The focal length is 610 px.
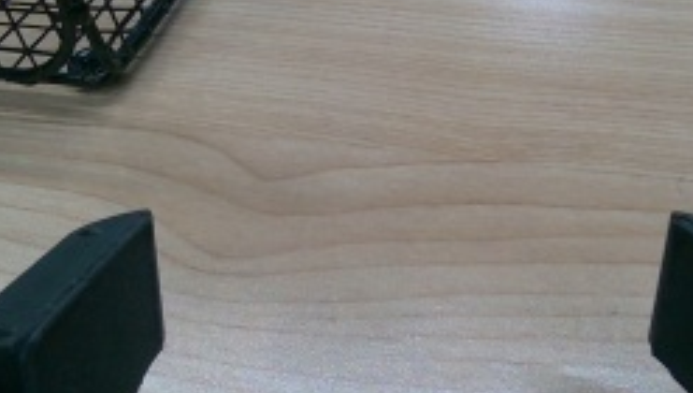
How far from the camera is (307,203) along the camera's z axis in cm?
15.1

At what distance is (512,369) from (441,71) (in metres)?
0.093

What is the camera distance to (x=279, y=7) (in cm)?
20.7

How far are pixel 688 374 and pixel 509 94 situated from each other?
0.101 m

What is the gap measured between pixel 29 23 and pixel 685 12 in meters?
0.214

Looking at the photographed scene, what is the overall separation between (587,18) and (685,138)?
0.055 m

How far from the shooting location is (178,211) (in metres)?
0.152

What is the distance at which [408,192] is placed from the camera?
0.151 m

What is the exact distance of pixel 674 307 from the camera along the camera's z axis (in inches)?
3.43

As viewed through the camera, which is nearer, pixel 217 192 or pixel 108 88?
pixel 217 192

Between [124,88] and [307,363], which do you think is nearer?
[307,363]

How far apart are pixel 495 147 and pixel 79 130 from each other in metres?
0.116

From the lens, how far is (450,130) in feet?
0.536

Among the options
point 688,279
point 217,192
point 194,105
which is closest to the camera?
point 688,279

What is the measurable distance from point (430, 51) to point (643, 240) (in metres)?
0.083

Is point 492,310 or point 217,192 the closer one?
point 492,310

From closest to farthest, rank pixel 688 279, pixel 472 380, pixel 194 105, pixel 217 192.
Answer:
pixel 688 279 < pixel 472 380 < pixel 217 192 < pixel 194 105

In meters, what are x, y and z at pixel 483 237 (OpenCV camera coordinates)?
(0.032, 0.009, 0.140)

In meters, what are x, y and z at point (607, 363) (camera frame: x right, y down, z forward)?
(0.051, 0.033, 0.118)

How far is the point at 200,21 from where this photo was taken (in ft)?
0.676

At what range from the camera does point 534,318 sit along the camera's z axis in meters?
0.126

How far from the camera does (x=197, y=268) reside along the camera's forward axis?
141mm

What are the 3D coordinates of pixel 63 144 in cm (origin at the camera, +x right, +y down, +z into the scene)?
(-8.0, -1.5, 17.2)
